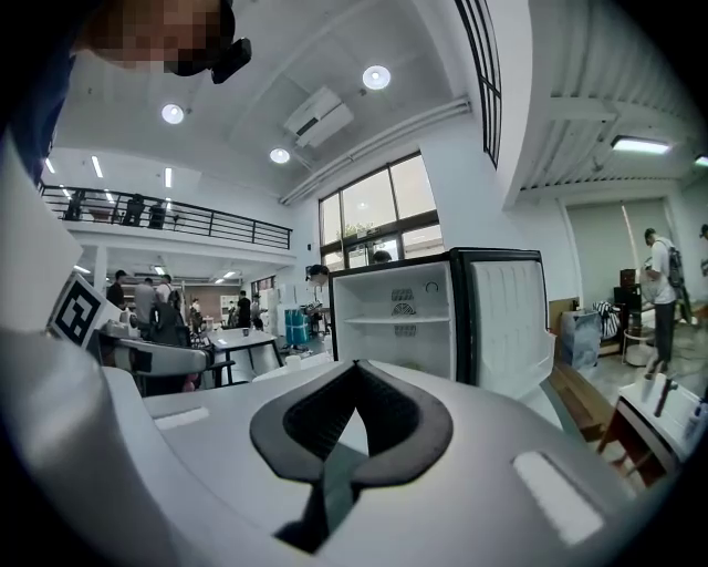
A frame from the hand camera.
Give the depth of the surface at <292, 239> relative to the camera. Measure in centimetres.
538.9cm
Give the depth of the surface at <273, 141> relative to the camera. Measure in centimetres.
328.6cm
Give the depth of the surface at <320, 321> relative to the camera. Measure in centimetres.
416.3cm
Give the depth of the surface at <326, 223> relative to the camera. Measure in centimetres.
497.6cm
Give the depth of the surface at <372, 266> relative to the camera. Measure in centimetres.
50.6cm
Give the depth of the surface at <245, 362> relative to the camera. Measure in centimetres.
251.4cm
